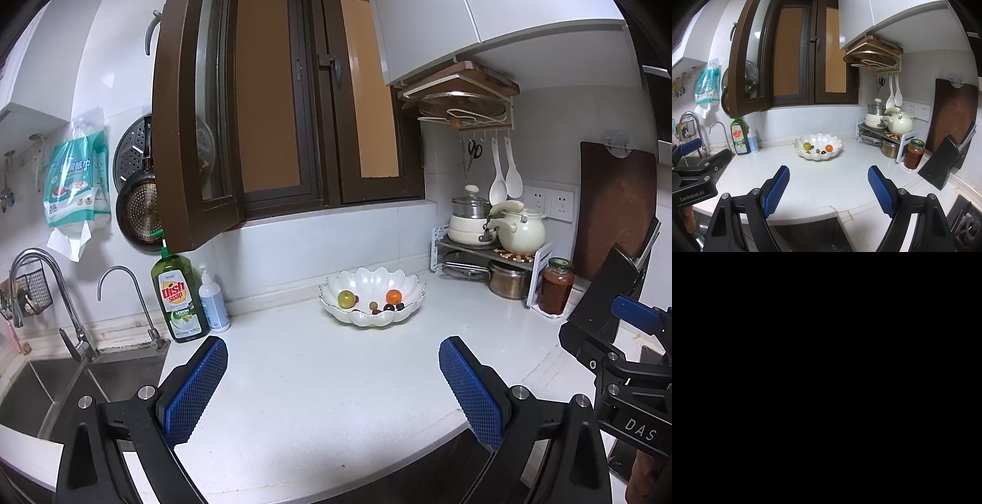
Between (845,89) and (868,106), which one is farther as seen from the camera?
(845,89)

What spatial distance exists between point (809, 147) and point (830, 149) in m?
0.130

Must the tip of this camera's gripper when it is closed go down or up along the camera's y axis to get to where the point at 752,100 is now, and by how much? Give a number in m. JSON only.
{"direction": "up", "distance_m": 0.210}

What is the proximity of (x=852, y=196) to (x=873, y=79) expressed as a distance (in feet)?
2.731

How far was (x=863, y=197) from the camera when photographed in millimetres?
377

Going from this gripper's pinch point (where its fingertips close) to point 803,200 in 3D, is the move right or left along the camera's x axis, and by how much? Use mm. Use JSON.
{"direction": "left", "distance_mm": 92}

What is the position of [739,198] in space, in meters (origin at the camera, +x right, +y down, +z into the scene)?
(-0.070, 0.051, 0.062)

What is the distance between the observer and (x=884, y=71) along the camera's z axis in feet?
2.160

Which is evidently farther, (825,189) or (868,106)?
(868,106)

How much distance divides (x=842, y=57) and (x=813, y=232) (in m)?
1.078

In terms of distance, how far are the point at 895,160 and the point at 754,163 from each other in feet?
2.602

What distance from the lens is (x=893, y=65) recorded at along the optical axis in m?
0.551

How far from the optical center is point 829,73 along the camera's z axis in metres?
0.815

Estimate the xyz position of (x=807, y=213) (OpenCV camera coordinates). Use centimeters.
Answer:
(-6.8, 25.2, 31.1)

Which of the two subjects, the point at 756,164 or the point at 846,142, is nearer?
the point at 756,164

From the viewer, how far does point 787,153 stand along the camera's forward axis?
68.0cm

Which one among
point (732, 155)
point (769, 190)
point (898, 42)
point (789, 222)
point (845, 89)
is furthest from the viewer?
point (845, 89)

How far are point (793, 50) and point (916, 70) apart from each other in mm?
873

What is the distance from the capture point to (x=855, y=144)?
0.836 m

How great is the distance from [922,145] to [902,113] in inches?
8.60

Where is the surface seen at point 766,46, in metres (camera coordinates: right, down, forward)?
(-0.395, -0.550, 0.533)

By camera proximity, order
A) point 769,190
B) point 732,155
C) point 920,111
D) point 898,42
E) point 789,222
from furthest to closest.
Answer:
point 732,155 → point 920,111 → point 898,42 → point 789,222 → point 769,190

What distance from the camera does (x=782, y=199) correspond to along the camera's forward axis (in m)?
0.356

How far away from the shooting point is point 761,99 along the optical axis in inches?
23.72

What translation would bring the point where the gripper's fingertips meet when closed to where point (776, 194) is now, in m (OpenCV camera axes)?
(-0.045, 0.015, -0.045)

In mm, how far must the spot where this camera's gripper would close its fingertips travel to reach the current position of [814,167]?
461

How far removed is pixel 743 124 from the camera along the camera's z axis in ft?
1.958
